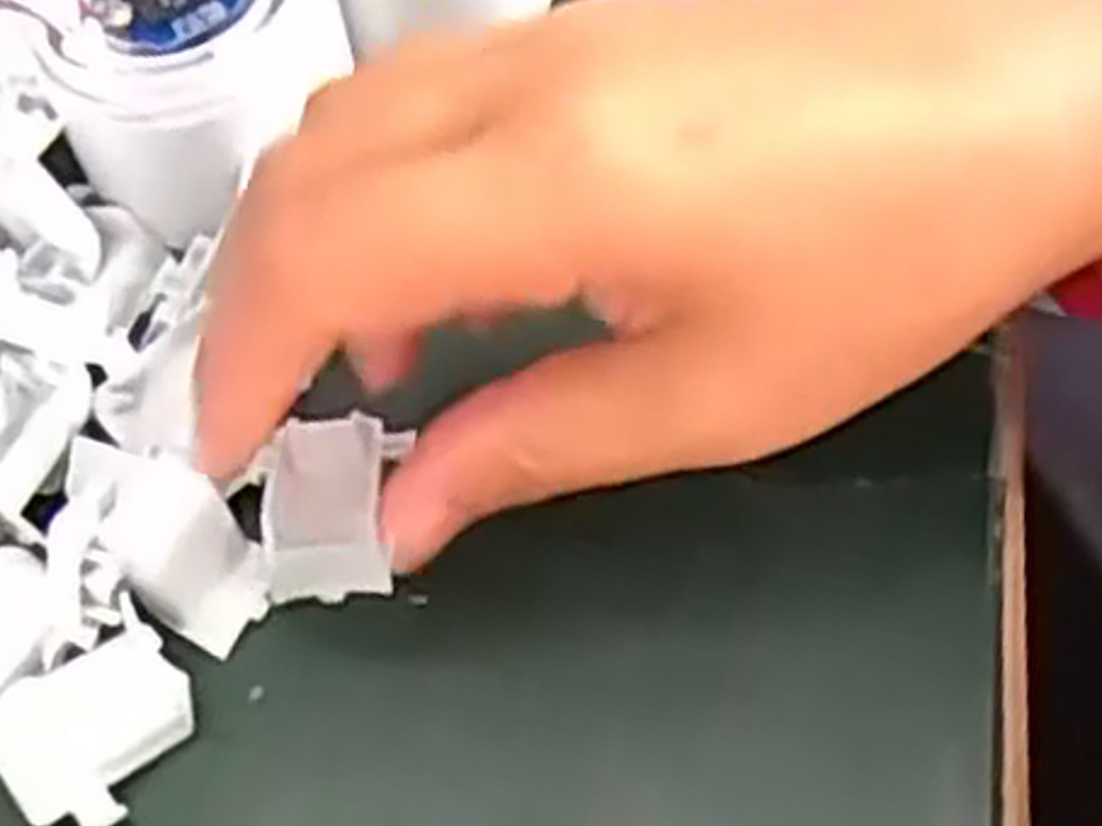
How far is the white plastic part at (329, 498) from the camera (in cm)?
29.6
